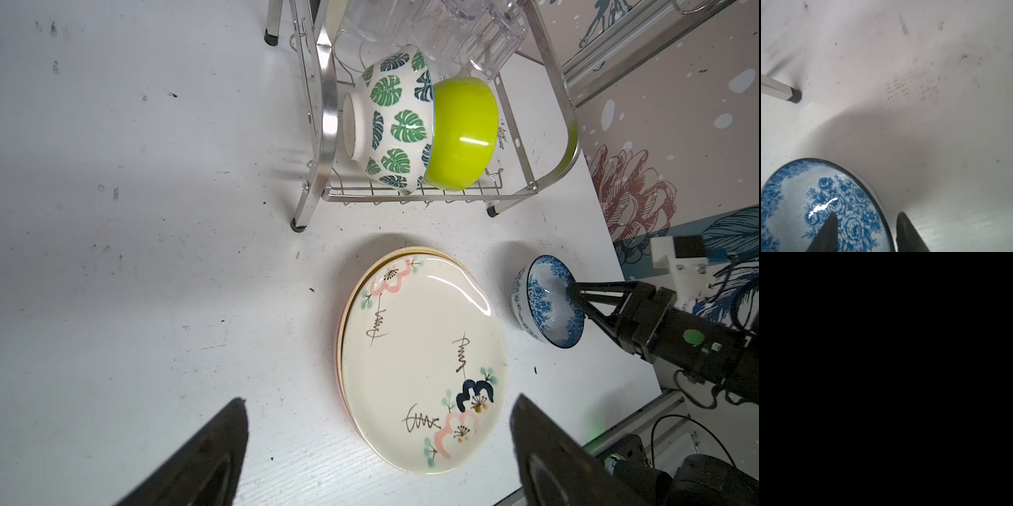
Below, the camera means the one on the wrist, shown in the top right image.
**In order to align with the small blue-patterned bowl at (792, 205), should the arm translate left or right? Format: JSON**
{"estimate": "left"}

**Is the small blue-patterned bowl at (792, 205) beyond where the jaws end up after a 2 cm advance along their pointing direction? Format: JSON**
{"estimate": true}

